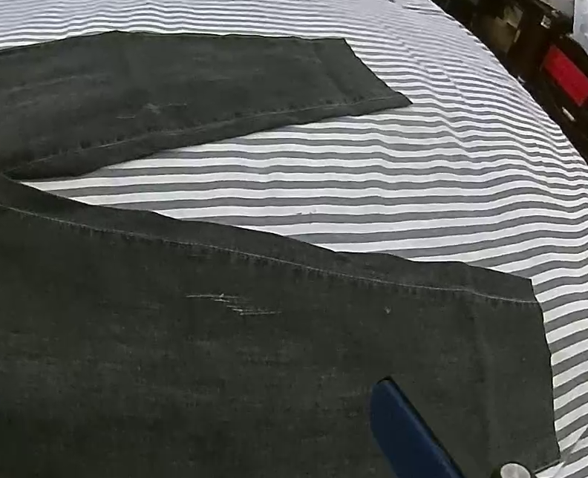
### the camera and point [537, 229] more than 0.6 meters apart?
No

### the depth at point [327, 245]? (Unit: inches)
Approximately 12.6 inches.

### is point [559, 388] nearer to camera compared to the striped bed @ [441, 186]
Yes

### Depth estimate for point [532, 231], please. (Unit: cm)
Close to 39.4 centimeters.

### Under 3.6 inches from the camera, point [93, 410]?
No

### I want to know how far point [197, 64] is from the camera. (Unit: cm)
43.9 centimeters, roughly.

